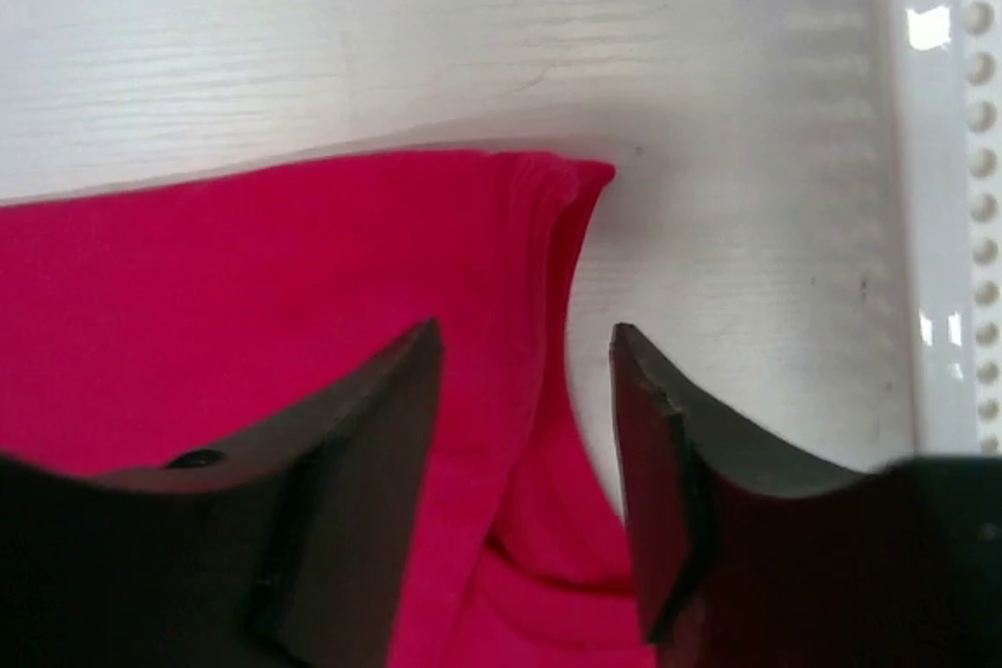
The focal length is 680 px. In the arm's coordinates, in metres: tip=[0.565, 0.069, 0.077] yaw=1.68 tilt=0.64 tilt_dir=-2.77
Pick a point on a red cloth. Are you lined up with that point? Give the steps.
Red cloth: pixel (229, 295)
Where the gripper would land if lowered straight down: (563, 276)
Offset right in the picture ≈ -0.110 m
Offset up in the picture ≈ -0.014 m
Picture right, in the arm's axes = (cos(yaw), sin(yaw)) = (cos(1.68), sin(1.68)) = (-0.109, 0.994)
Picture up, in the arm's axes = (-sin(yaw), cos(yaw)) = (-0.994, -0.109)
Move = offset right × picture right + offset up × picture up = -0.110 × (-0.109, 0.994) + (-0.014) × (-0.994, -0.109) = (0.026, -0.108) m
Target = tip + move = (0.565, 0.069) + (0.026, -0.108) = (0.591, -0.039) m
Distance to move = √(0.026² + (-0.108)²) = 0.111 m
Lined up (within 0.02 m)? 0.111 ≥ 0.02, so no
